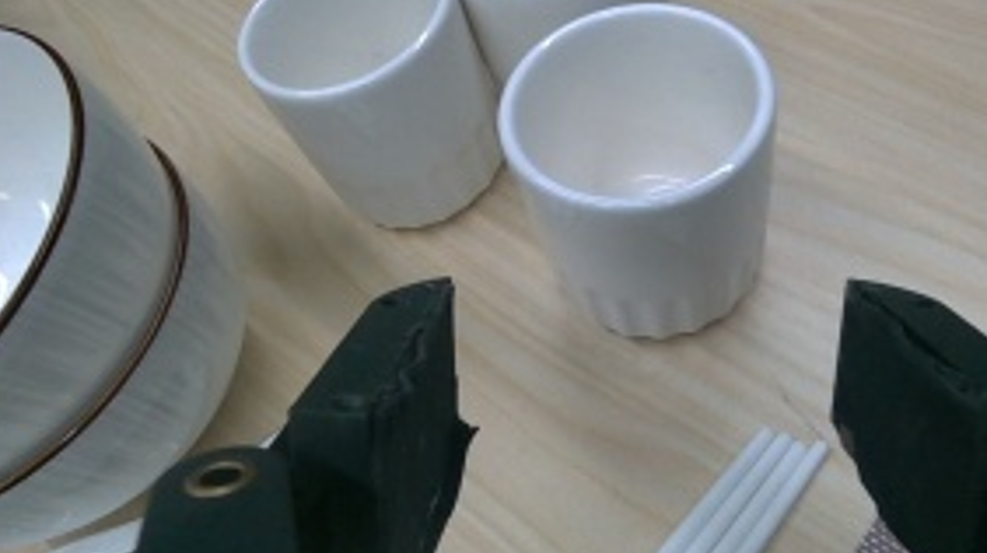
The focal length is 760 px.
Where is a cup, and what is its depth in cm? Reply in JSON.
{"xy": [638, 162], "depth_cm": 22.5}
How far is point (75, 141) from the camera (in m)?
0.15
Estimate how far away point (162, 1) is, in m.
0.34
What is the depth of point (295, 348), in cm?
23.7
